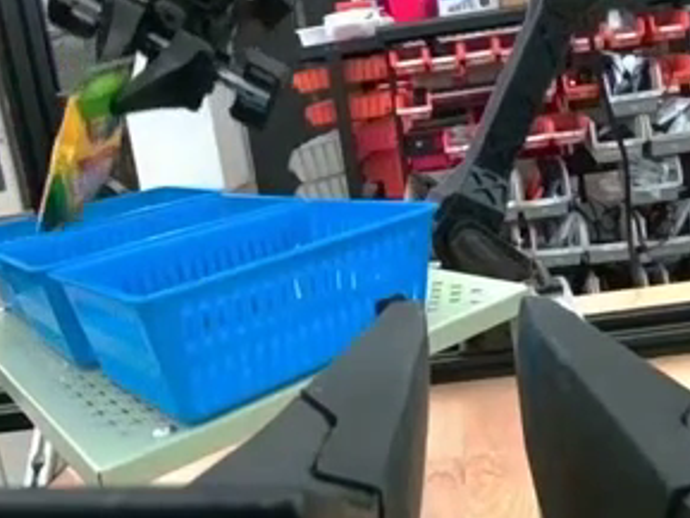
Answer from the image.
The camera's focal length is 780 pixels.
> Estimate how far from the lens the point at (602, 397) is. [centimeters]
7.4 centimeters
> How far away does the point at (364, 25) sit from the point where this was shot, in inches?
92.8 inches
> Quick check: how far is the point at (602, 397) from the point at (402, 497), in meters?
0.021 meters
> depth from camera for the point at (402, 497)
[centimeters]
7.0 centimeters
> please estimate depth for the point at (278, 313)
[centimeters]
30.2 centimeters
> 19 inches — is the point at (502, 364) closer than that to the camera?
no
